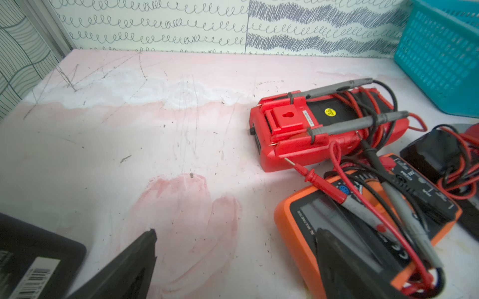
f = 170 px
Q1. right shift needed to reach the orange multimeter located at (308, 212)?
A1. Yes

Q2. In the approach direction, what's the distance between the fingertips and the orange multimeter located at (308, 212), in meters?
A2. 0.035 m

